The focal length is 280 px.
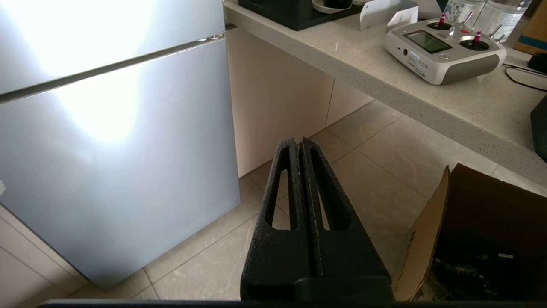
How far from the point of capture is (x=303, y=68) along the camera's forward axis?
1146 millimetres

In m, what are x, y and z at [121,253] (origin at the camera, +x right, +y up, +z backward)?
(-0.523, -0.339, -0.945)

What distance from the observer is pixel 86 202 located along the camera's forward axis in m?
0.749

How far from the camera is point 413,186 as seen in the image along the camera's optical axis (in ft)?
4.528

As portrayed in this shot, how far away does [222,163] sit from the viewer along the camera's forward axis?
1023 millimetres

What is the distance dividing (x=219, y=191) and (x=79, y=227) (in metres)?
0.468

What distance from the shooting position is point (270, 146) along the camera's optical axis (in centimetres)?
131.5

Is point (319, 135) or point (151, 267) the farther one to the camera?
point (319, 135)

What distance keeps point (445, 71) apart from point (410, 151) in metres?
1.200

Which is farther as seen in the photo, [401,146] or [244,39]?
[401,146]

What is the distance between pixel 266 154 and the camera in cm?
132.6

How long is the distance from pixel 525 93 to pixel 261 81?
0.756 meters

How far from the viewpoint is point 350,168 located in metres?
1.466

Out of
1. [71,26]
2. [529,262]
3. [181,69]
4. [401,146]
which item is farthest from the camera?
[401,146]

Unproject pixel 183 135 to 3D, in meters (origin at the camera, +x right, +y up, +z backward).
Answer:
(-0.274, 0.059, -0.836)

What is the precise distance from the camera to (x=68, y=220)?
0.743 m

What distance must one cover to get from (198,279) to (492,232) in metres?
1.139

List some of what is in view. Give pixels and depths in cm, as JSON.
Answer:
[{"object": "floor tiles", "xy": [376, 141], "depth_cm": 161.1}]
